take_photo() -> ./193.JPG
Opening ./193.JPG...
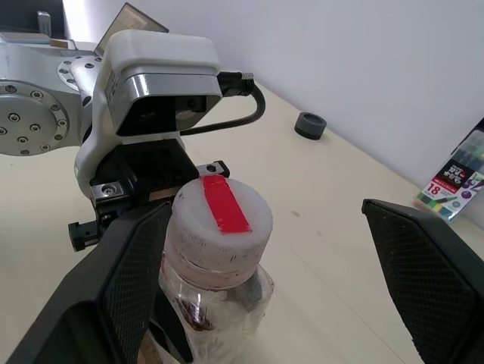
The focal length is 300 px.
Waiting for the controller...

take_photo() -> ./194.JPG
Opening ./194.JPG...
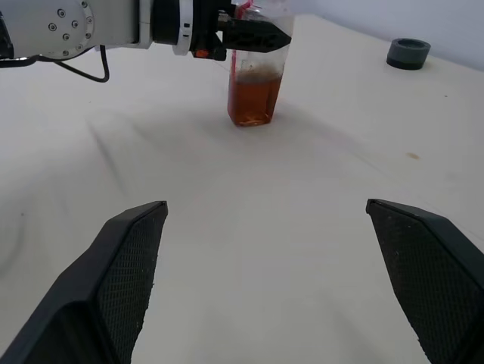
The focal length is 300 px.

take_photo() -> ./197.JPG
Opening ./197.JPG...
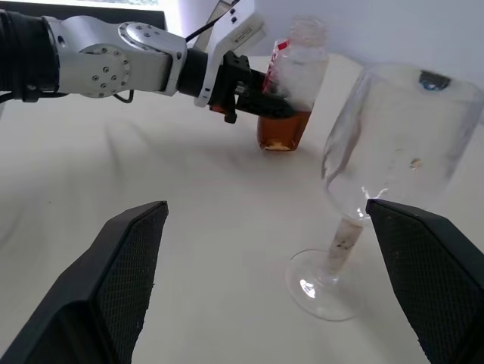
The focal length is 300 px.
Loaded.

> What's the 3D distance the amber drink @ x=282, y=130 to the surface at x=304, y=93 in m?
approximately 0.055m
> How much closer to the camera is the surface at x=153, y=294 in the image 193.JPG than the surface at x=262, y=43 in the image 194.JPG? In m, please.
0.218m
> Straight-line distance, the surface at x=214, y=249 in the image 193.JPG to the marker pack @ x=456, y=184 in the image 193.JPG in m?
approximately 0.542m
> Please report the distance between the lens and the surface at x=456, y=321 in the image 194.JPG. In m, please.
approximately 0.062m
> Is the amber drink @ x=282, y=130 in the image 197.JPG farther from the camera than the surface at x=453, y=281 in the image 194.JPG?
yes
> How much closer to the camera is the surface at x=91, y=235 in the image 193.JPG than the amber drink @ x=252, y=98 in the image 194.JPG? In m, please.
0.199m
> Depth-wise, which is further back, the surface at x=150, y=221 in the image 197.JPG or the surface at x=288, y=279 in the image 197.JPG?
the surface at x=288, y=279 in the image 197.JPG
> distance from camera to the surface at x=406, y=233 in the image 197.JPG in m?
approximately 0.081m
